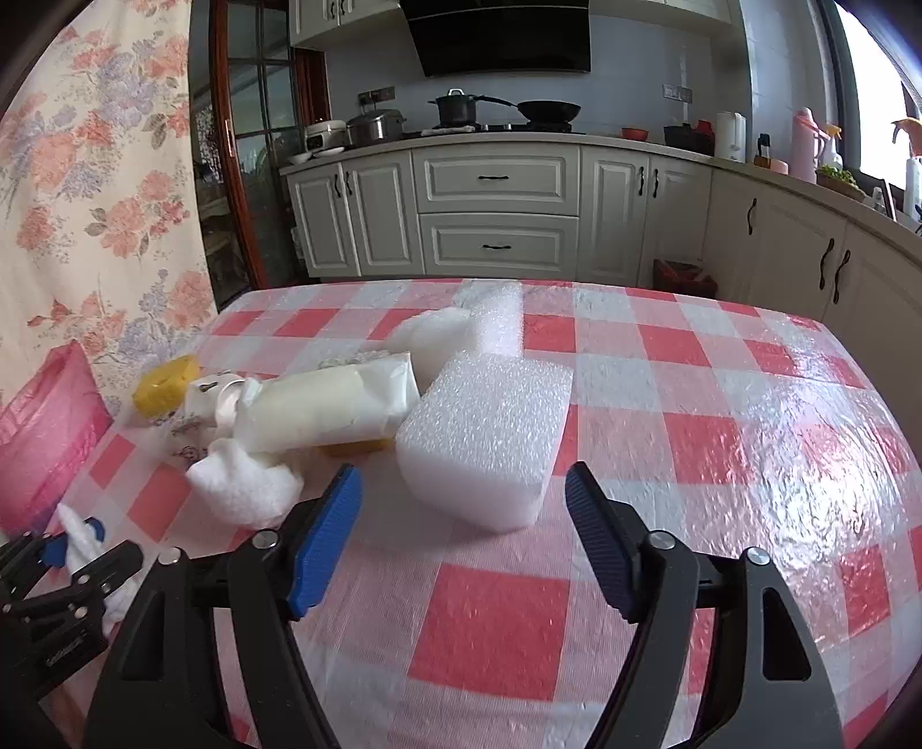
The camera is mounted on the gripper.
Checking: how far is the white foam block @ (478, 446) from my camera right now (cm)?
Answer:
Around 13.1cm.
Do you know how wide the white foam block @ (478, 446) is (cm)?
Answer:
Around 6.1cm.
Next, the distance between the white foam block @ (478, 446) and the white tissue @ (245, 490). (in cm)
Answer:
Around 10.3cm.
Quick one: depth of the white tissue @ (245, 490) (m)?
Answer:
Around 0.129m.
